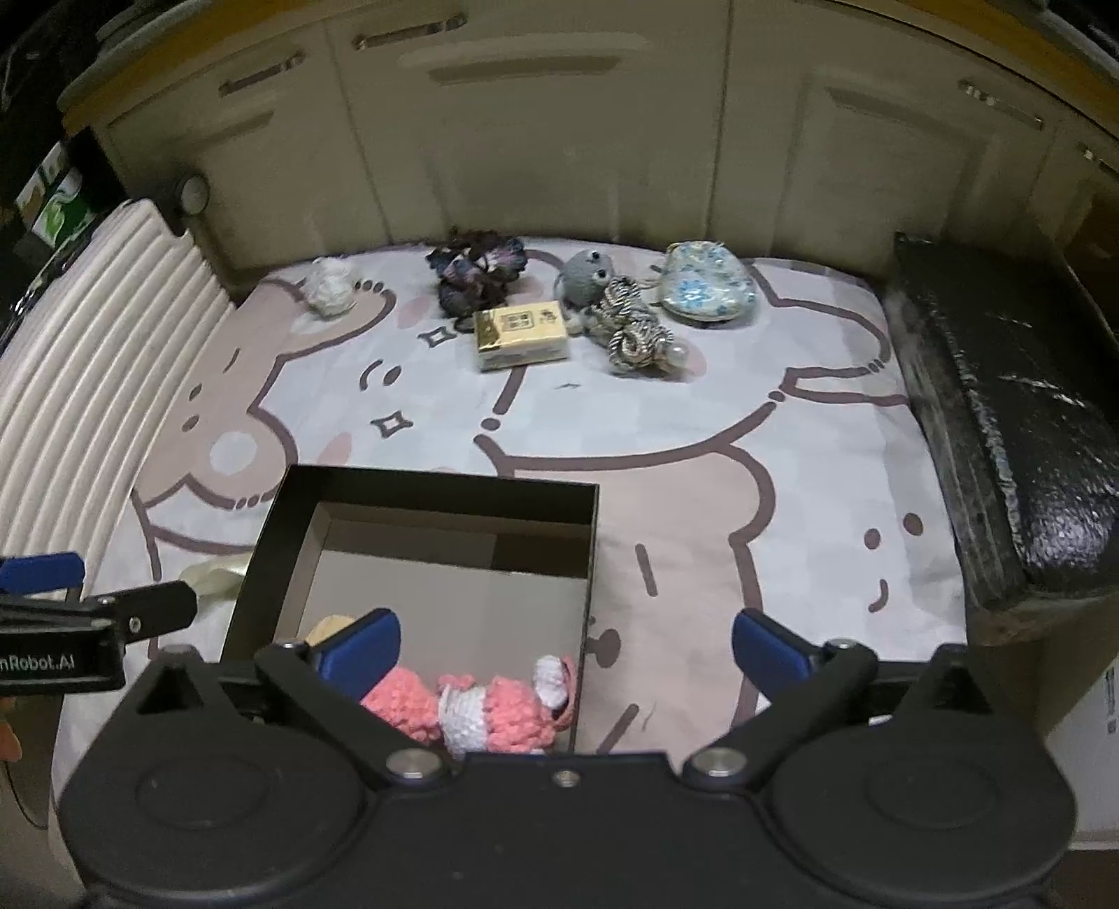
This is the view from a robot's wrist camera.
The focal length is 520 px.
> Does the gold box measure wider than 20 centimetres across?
No
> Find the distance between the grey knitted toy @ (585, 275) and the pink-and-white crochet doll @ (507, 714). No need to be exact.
34 centimetres
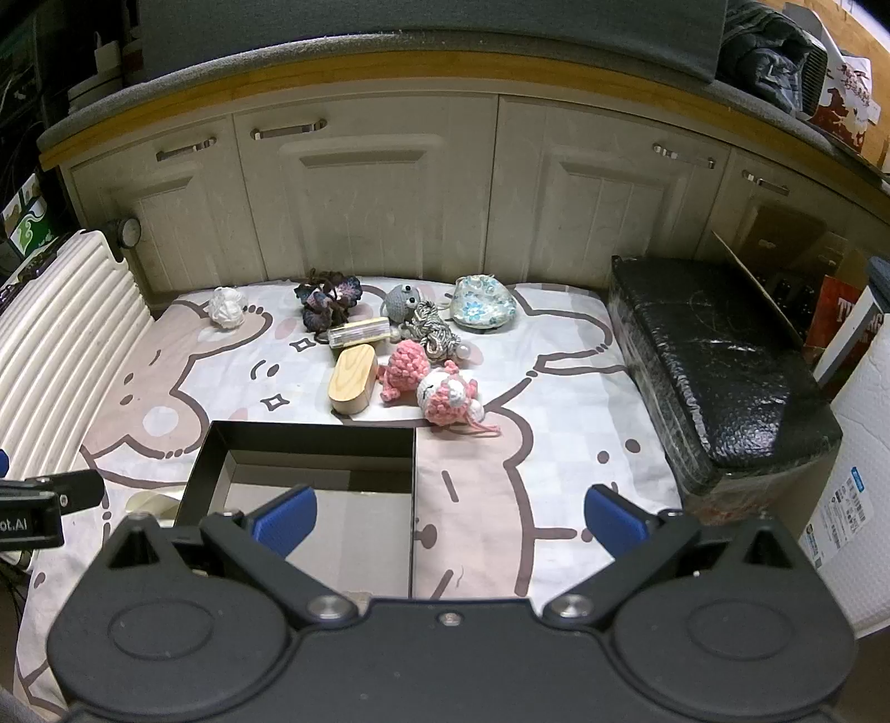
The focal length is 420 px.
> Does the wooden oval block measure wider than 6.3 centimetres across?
No
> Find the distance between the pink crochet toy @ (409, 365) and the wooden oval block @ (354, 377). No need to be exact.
7 centimetres
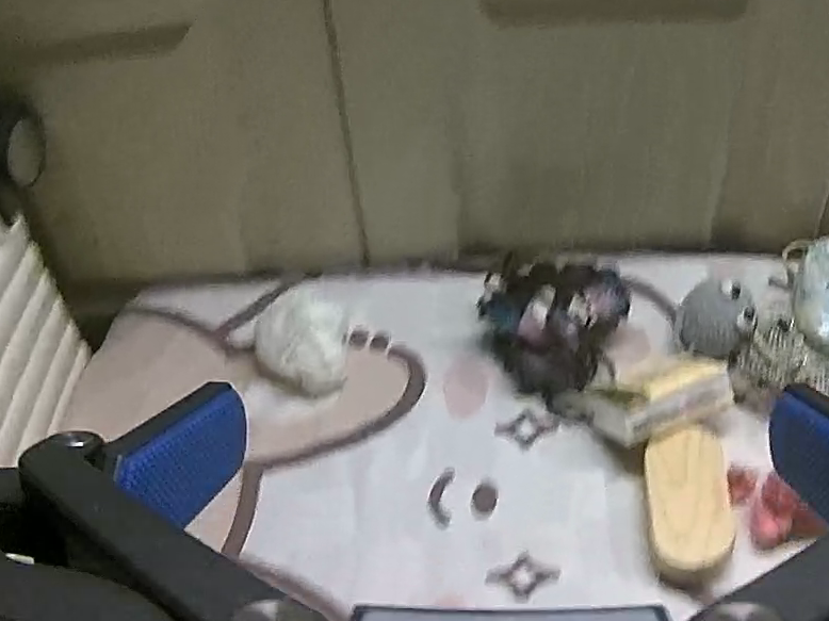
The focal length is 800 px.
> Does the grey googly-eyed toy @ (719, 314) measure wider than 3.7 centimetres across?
Yes
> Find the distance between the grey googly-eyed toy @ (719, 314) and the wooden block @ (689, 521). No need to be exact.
15 centimetres
